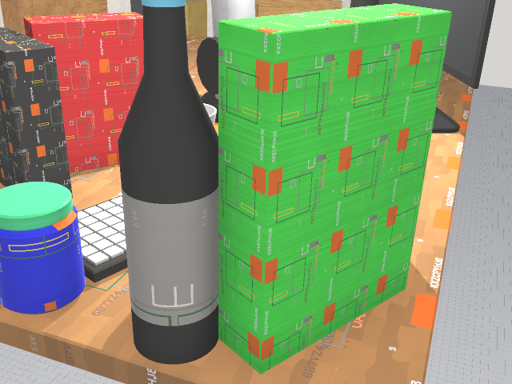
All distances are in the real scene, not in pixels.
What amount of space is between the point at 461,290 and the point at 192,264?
179.3 centimetres

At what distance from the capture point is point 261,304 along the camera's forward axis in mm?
442

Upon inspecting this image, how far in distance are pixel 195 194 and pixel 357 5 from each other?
321mm

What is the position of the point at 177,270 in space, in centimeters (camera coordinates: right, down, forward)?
(-6.1, 6.1, 43.9)

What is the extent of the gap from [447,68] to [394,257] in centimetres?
46.5

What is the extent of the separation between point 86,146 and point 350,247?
18.98 inches

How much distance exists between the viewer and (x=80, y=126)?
0.81m

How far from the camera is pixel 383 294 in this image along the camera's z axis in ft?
1.83

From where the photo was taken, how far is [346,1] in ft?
15.19

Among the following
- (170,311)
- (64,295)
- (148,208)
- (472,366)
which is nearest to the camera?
(148,208)

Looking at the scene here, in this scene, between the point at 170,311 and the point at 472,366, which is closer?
the point at 170,311

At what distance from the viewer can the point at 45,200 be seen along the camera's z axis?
0.52 meters

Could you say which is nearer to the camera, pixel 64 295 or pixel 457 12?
pixel 64 295

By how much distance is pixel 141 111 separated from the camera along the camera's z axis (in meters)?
0.40

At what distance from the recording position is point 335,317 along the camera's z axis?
515 mm

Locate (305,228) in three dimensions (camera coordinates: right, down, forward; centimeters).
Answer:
(3.8, 2.8, 44.0)

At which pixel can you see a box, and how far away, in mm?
(94, 78), 794 mm

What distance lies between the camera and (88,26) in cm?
76.3
